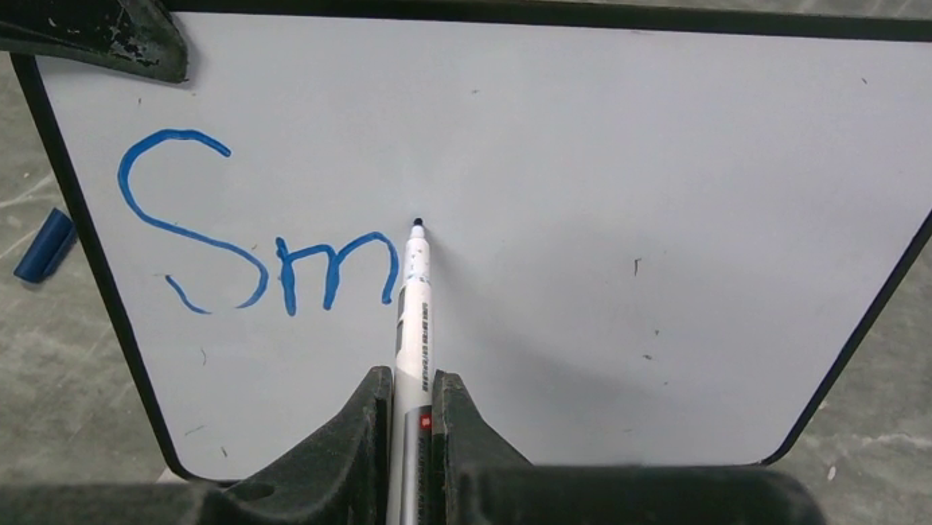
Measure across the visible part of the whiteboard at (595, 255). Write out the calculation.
Real size ~ 29.3 cm
Opposite edges: (91, 243), (906, 264)
Size in pixels = sqrt((906 - 91)**2 + (264 - 243)**2) = 815 px
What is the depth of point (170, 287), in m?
0.205
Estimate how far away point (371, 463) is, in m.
0.108
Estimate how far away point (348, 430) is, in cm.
10.5
